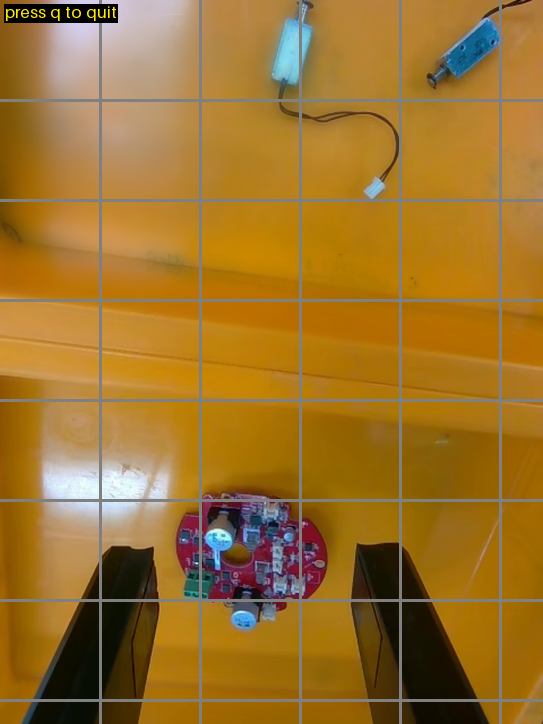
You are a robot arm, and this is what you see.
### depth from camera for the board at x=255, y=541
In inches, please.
10.2 inches

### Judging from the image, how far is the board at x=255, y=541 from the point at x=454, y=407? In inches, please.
5.8 inches

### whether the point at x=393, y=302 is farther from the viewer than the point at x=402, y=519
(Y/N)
N

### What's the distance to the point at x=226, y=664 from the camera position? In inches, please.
12.5 inches

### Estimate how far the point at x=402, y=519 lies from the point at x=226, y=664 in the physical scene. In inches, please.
6.8 inches

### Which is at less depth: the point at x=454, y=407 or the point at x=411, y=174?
the point at x=454, y=407

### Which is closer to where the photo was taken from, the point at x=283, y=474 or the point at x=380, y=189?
the point at x=380, y=189

